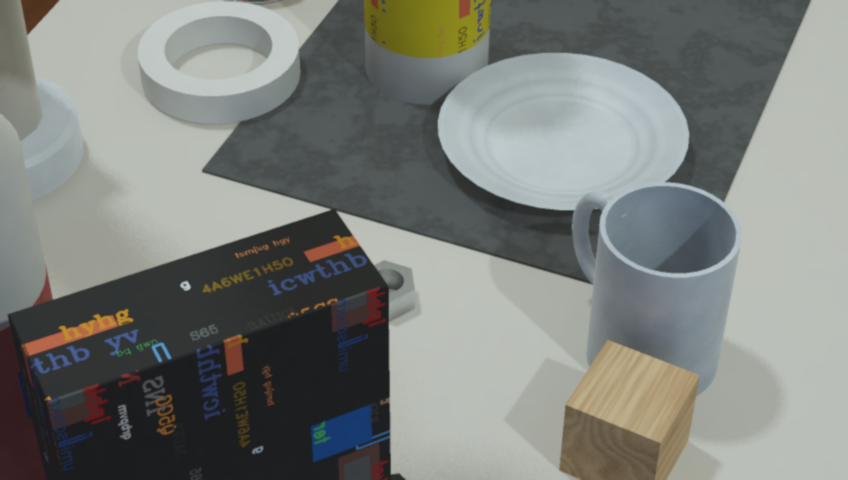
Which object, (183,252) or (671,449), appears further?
(183,252)

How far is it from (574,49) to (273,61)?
222 millimetres

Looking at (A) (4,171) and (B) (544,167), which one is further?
(B) (544,167)

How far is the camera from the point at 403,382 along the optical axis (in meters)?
0.958

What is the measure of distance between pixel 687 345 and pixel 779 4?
421mm

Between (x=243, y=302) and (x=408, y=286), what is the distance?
284mm

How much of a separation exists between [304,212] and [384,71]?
0.442 feet

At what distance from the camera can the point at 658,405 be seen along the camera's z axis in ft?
2.864

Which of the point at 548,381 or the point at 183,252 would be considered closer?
the point at 548,381

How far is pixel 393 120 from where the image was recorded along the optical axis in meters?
1.134

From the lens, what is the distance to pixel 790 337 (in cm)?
98.7

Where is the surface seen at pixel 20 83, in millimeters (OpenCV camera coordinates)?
(-256, -99, 1042)

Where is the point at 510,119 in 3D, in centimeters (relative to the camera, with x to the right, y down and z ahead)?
(6.0, -8.3, 112.9)

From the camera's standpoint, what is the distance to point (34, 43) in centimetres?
120.2

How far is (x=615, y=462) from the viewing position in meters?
0.882

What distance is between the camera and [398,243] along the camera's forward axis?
1046 millimetres

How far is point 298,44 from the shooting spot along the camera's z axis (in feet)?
3.801
